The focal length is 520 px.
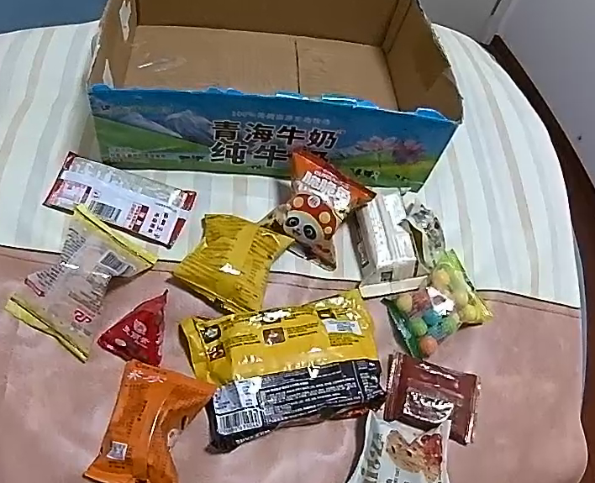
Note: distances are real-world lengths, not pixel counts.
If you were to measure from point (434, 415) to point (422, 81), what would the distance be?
1.096 feet

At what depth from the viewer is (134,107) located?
40.9 centimetres

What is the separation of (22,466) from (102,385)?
0.304ft

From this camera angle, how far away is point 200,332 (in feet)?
1.37

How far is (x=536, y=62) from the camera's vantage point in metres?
2.04

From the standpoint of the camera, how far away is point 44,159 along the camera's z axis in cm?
46.5

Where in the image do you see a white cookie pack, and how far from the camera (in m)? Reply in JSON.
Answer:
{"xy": [398, 459], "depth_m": 0.386}

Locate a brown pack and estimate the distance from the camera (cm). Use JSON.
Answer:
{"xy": [434, 398], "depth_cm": 42.9}

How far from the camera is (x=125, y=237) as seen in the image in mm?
446

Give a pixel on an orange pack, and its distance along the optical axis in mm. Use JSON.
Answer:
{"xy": [146, 430], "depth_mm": 353}

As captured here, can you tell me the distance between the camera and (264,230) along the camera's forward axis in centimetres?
46.0

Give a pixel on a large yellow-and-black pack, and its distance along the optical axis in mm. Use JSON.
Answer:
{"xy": [289, 363], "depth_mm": 405}

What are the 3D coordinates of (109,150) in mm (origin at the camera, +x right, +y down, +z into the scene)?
(-166, -87, 455)

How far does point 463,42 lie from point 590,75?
1433mm

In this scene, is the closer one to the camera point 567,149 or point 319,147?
point 319,147

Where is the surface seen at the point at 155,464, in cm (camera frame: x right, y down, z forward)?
(-10.0, 16.0, 34.7)

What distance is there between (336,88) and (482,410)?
0.37 m

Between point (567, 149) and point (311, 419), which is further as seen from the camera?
point (567, 149)

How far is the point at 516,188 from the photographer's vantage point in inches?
22.03

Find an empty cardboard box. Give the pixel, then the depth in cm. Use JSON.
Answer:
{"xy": [272, 60], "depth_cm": 58.9}

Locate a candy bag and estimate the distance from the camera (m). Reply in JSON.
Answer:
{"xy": [436, 304], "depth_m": 0.458}

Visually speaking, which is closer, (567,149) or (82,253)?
(82,253)

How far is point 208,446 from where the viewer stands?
38.5cm
